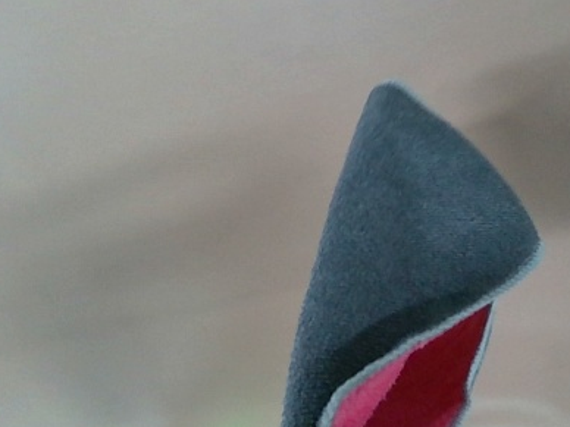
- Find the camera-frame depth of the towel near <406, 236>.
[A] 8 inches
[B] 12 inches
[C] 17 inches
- A
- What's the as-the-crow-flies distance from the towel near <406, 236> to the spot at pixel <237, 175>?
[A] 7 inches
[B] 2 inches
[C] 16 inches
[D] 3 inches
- C
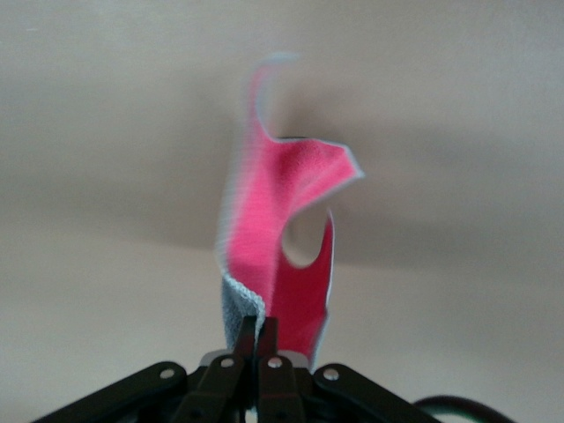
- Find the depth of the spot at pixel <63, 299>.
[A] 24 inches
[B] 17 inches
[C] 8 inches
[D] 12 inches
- B
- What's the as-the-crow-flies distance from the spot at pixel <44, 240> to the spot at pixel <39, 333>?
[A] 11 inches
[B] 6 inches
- B
